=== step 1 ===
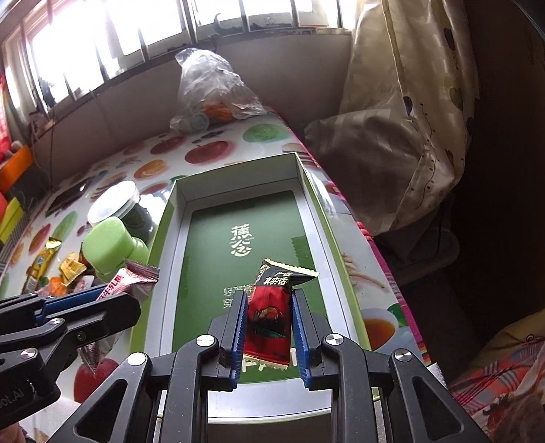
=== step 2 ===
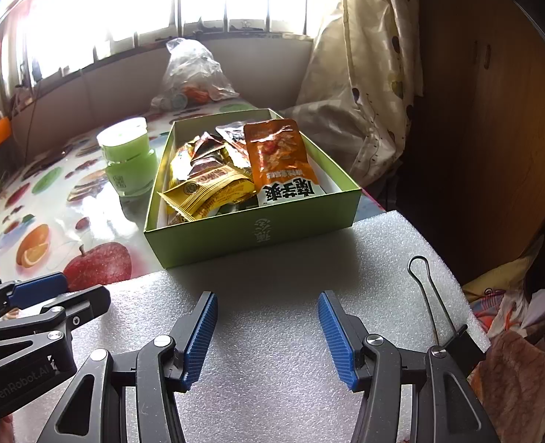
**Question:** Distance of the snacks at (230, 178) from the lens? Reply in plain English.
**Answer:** 6.4 inches, roughly.

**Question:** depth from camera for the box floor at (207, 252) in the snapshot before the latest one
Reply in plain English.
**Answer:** It's 8.2 inches away.

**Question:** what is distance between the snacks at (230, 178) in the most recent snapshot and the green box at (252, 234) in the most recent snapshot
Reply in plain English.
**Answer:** Roughly 1.8 inches.

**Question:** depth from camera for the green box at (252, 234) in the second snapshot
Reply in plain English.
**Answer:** Its depth is about 5.8 inches.

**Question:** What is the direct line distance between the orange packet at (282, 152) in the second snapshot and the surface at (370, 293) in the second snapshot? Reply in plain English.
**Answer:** My estimate is 5.3 inches.

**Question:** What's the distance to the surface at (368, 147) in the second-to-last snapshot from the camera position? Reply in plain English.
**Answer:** 19.2 inches, roughly.

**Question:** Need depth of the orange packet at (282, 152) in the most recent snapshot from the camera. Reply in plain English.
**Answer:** That's 7.7 inches.

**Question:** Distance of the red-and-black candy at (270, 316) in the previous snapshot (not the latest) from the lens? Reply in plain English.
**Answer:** The red-and-black candy at (270, 316) in the previous snapshot (not the latest) sits about 4.2 inches away.

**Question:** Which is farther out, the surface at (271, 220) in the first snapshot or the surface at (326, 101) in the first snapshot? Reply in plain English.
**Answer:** The surface at (326, 101) in the first snapshot lies farther out.

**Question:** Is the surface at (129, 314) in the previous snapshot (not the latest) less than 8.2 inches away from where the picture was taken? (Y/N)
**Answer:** Y

